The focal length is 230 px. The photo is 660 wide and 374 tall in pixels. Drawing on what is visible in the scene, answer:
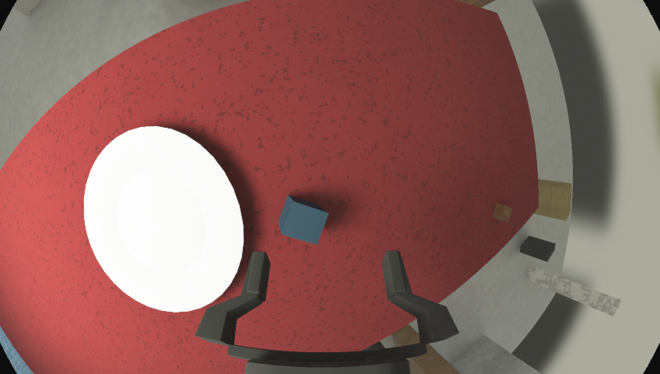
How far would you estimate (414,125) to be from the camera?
1.009 ft

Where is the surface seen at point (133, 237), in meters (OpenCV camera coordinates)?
(-0.249, 0.064, 0.206)

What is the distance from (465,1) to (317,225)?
1.459 meters

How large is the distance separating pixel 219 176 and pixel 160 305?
0.194m

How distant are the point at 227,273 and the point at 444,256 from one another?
0.350 meters

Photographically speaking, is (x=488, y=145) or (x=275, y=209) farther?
(x=488, y=145)

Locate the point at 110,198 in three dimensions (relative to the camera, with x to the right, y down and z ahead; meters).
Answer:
(-0.273, 0.014, 0.189)

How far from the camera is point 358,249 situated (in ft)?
0.992

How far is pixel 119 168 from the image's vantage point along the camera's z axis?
18.8 cm

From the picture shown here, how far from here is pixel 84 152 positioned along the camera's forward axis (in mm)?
172

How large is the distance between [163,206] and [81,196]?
152mm

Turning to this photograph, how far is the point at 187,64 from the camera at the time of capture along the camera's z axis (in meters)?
0.209

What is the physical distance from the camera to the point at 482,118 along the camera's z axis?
356 millimetres

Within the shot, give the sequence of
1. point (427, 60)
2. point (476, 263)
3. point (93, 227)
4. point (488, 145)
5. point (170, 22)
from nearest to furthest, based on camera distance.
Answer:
point (93, 227) < point (427, 60) < point (488, 145) < point (476, 263) < point (170, 22)

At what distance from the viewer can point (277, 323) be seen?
0.918ft

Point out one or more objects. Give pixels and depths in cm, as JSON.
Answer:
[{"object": "plate", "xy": [163, 220], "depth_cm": 21.9}, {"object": "cube", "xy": [502, 213], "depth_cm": 37.2}, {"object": "block", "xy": [302, 220], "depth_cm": 22.5}]

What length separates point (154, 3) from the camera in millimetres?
646
